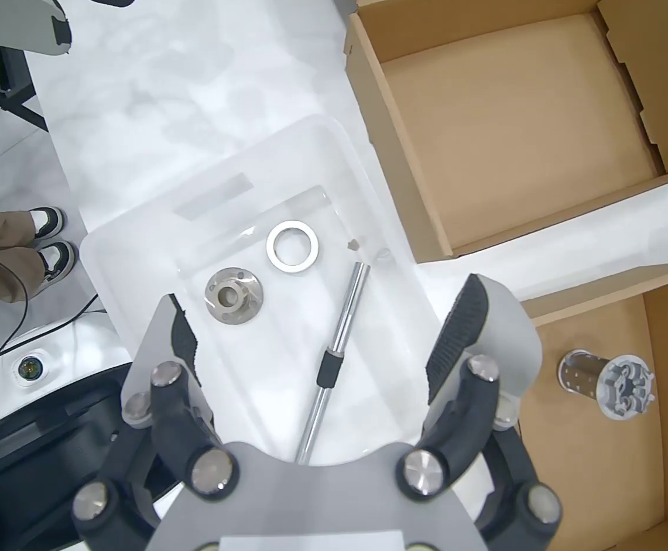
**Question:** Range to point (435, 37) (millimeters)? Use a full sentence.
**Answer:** From the viewpoint of this photo, point (435, 37) is 255 mm away.

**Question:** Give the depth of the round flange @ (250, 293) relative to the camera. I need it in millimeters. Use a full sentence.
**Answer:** From the viewpoint of this photo, the round flange @ (250, 293) is 269 mm away.

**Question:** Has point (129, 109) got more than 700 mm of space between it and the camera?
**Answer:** no

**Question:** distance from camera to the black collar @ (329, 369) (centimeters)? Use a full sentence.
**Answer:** In camera coordinates, the black collar @ (329, 369) has a depth of 26.7 cm.

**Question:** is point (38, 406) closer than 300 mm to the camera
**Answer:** no

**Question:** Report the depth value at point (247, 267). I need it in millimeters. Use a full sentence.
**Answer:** In camera coordinates, point (247, 267) has a depth of 278 mm.

